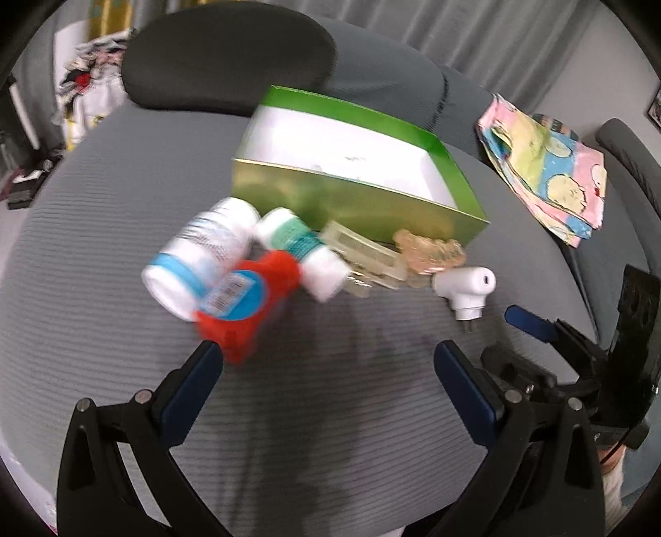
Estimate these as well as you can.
range the spot at 201,387 to the red bottle seen at 248,301 - 67 mm
green box position in the image - 352,203
pale translucent hair clip position in the image - 362,255
green label in frame - yes
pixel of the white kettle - white kettle not visible
